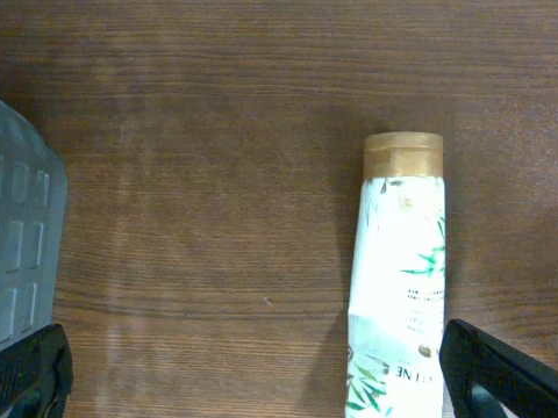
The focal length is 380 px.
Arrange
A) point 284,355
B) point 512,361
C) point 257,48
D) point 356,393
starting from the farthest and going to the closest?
point 257,48 → point 284,355 → point 356,393 → point 512,361

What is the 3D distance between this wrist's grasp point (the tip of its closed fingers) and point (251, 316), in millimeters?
175

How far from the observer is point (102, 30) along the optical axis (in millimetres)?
283

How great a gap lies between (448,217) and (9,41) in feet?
1.17

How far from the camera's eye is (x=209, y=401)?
259mm

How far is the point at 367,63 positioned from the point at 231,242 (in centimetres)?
16.6

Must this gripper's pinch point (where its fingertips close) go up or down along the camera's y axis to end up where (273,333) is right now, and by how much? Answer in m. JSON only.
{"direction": "down", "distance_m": 0.053}

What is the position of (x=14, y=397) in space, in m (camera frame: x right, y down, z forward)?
(-0.053, 0.038, 0.072)

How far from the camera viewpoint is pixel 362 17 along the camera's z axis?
0.29 metres

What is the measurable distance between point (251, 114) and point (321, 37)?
0.257 feet

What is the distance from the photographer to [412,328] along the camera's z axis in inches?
9.32

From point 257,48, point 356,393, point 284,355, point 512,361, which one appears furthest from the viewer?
point 257,48

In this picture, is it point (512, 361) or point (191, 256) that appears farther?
point (191, 256)

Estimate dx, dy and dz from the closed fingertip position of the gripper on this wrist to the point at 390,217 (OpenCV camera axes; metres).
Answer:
(0.075, -0.028, 0.144)

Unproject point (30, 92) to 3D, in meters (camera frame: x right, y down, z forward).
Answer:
(-0.190, -0.090, 0.277)

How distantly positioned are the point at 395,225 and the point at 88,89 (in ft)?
0.80

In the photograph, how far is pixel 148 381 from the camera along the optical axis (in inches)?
10.22

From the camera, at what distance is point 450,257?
0.885 ft

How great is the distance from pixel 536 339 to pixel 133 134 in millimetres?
320

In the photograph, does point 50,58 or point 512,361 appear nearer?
point 512,361

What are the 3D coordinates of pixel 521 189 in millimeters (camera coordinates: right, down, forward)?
(171, -13, 275)

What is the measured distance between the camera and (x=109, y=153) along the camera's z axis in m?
0.27

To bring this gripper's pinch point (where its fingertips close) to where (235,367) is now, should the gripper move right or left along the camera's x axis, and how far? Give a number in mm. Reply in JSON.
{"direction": "left", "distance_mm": 24}

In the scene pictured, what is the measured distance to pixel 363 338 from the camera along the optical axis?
0.25 meters

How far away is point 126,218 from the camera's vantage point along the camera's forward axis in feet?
0.89

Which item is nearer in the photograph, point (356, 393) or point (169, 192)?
point (356, 393)

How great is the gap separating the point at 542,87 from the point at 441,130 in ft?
0.26
